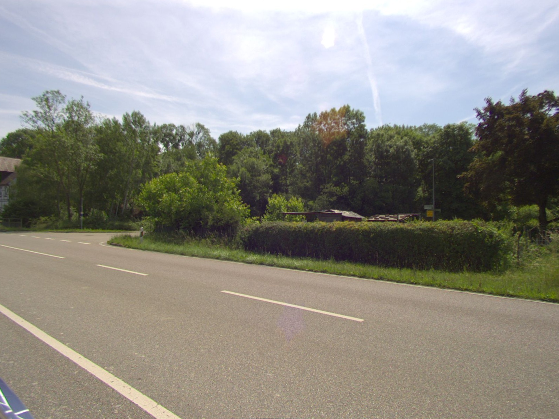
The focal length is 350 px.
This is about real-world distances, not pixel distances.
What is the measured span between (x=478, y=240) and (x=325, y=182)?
4879cm

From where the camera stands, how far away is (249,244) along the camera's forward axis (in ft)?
55.0

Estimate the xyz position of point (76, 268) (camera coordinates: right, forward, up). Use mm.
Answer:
(-6009, 10147, -1689)

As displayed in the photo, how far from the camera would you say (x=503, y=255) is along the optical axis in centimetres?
1004

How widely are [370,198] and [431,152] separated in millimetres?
14502

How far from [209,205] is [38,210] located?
122 ft

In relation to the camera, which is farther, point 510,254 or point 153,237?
point 153,237

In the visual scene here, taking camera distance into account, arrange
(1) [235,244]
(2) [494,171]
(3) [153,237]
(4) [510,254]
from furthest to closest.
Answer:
(2) [494,171]
(3) [153,237]
(1) [235,244]
(4) [510,254]

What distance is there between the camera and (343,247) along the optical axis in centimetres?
1319

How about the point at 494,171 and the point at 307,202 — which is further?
the point at 307,202

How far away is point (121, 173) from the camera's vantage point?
42.3m

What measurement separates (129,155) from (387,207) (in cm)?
3587

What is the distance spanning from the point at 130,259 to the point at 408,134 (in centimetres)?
5158

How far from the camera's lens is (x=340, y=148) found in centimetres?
5402

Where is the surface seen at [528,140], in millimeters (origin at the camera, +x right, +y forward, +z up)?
(19237, 27516, 5187)

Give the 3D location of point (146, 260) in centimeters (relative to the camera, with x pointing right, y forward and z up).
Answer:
(-481, 1245, -178)

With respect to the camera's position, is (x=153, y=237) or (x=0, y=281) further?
(x=153, y=237)

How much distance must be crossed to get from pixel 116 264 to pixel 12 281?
316 cm

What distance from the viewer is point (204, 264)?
1147 cm

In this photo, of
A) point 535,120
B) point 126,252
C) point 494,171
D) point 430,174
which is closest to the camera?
point 126,252

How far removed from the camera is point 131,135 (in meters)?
44.1

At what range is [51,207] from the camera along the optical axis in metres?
47.4

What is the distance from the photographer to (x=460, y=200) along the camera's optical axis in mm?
49950
